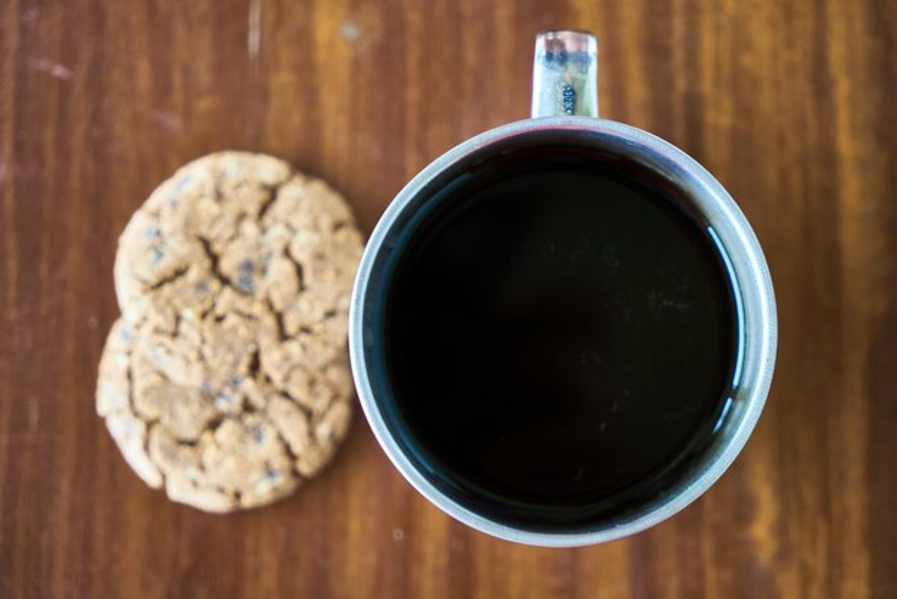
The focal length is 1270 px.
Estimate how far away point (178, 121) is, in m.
0.307
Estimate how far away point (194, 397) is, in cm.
29.8
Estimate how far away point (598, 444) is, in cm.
27.0
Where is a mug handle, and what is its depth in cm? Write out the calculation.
Pixel: (565, 75)
Edge pixels: (562, 115), (568, 30)
Size in the image = sqrt((568 - 562)**2 + (115 - 30)**2) = 85 px
Real size ~ 1.7 cm
Depth = focal length * real size / size in the image = 1270 * 1.7 / 85 = 25.4 cm
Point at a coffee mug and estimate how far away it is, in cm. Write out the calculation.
Pixel: (560, 320)
Edge pixels: (552, 543), (573, 32)
Size in the image = sqrt((573 - 552)**2 + (543 - 32)**2) = 511 px
Real size ~ 10.8 cm
Depth = focal length * real size / size in the image = 1270 * 10.8 / 511 = 26.8 cm
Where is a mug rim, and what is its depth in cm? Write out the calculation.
Pixel: (752, 331)
Edge pixels: (361, 404), (765, 267)
Size in the image = sqrt((765 - 361)**2 + (404 - 267)**2) = 427 px
Real size ~ 8.3 cm
Depth = focal length * real size / size in the image = 1270 * 8.3 / 427 = 24.7 cm
